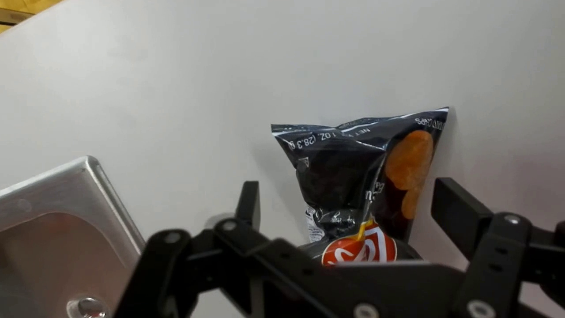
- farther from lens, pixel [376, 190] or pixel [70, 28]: Pixel [70, 28].
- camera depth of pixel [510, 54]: 22.5 centimetres.
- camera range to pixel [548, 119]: 23.6 centimetres.
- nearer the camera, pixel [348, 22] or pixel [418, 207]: Pixel [348, 22].
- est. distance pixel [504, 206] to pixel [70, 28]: 36.9 centimetres.
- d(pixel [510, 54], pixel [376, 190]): 13.6 centimetres.
